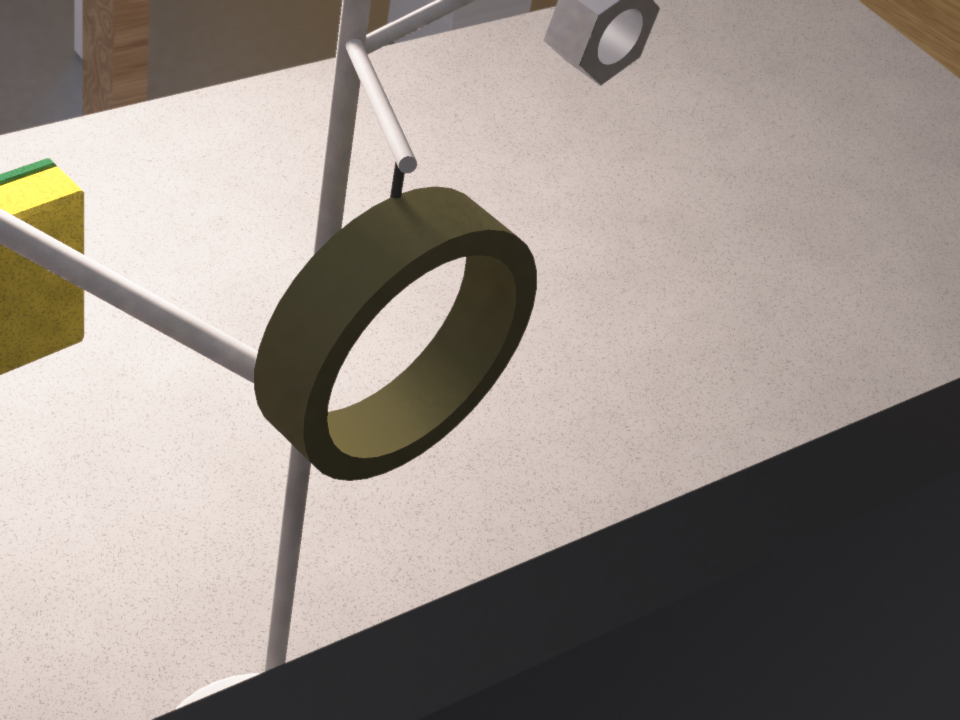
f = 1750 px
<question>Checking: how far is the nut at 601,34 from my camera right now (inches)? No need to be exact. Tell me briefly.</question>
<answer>About 27 inches from the camera.</answer>
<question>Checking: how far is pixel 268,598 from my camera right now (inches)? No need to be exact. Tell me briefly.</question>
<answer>About 37 inches from the camera.</answer>
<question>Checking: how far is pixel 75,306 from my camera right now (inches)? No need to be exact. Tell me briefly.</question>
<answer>About 30 inches from the camera.</answer>
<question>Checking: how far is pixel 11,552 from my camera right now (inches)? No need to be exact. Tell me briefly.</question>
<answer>About 37 inches from the camera.</answer>
